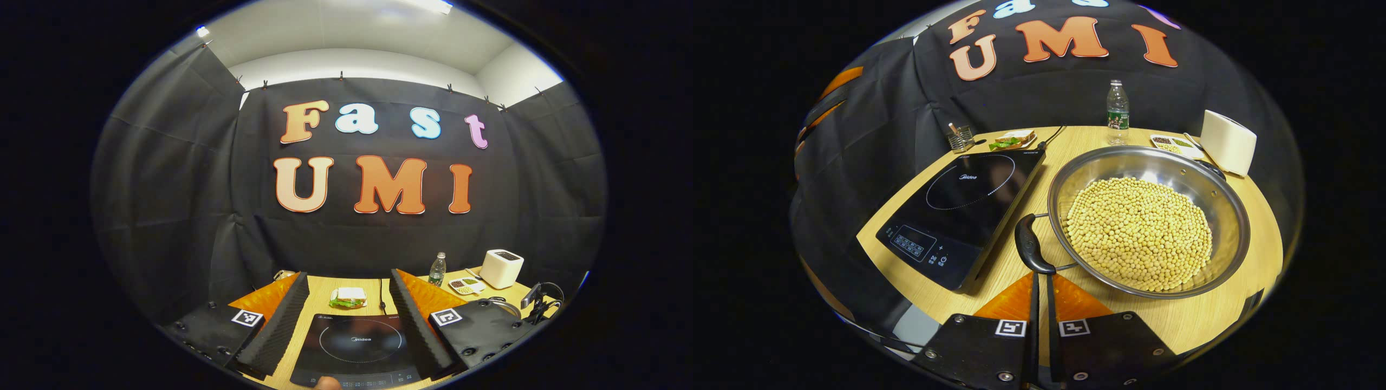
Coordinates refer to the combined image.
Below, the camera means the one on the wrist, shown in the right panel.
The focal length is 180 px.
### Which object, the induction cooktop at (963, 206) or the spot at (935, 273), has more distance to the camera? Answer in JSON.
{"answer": "induction cooktop at (963, 206)"}

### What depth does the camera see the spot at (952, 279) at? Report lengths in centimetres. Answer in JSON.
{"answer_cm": 15.7}

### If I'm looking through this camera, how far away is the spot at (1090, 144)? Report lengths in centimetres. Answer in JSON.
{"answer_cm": 47.6}

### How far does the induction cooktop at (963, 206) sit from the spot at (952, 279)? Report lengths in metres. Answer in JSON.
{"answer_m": 0.134}

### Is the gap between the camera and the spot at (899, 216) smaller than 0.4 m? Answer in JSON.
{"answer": true}

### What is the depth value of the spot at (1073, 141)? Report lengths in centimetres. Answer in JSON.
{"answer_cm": 51.4}

